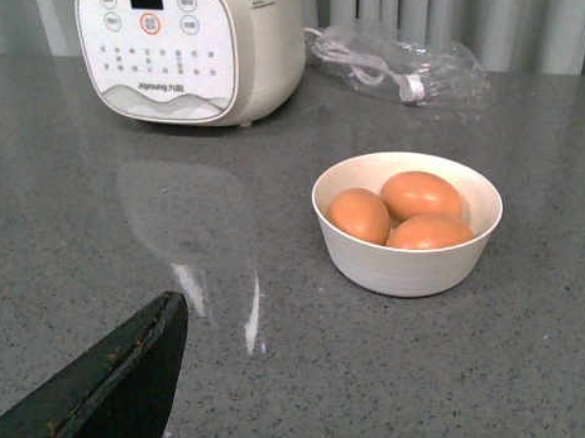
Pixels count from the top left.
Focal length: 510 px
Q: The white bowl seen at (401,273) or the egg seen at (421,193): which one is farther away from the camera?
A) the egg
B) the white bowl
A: A) the egg
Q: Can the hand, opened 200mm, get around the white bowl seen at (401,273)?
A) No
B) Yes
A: B) Yes
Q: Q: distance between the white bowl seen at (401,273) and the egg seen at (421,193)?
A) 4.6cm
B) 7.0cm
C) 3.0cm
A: B) 7.0cm
